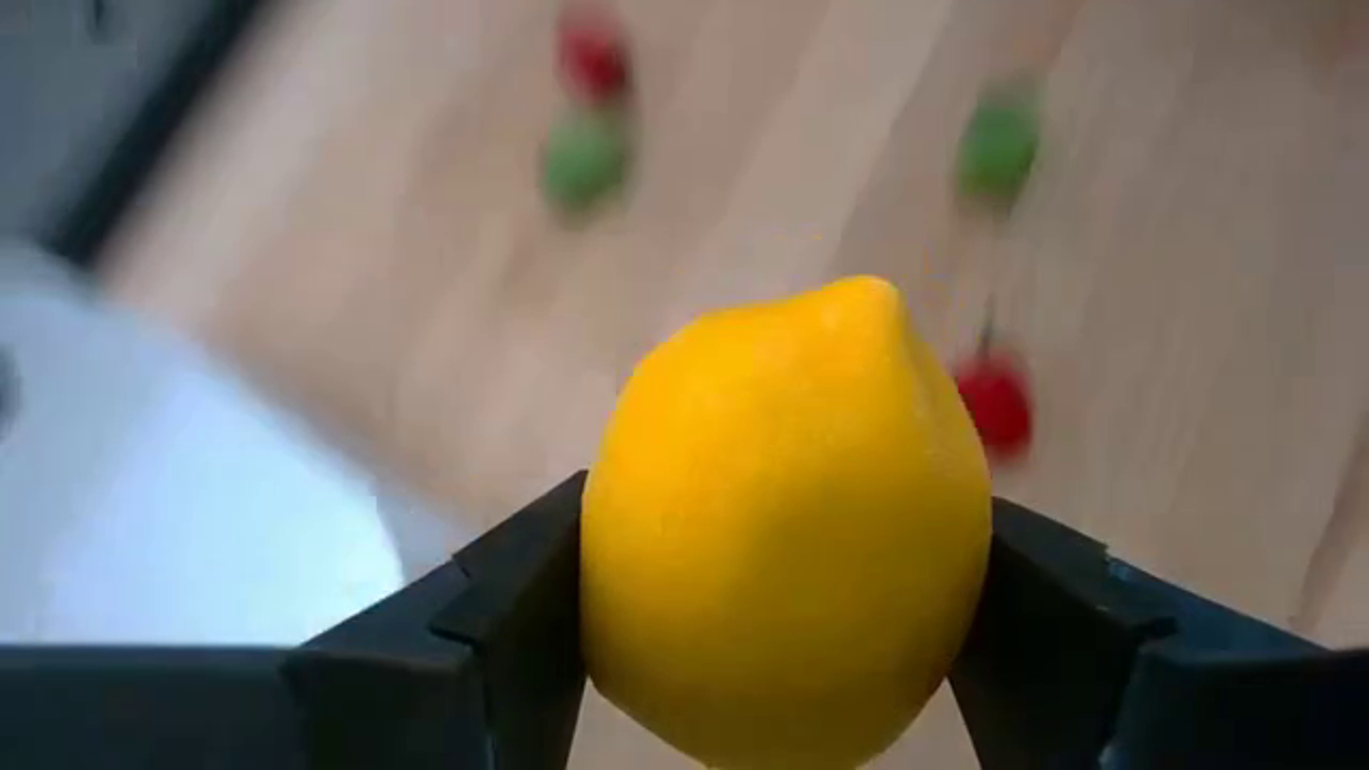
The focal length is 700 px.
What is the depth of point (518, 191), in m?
0.29
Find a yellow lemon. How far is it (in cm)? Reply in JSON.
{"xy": [786, 522], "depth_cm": 7.0}
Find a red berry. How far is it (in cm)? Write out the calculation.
Pixel: (991, 383)
Edges: (977, 355), (1021, 450)
Size in the image = sqrt((1021 - 977)^2 + (450 - 355)^2) = 105 px
Actual size: about 3.5 cm
Distance = focal length * actual size / size in the image = 700 * 3.5 / 105 = 23.3 cm
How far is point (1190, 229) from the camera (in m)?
0.25
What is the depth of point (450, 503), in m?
0.27
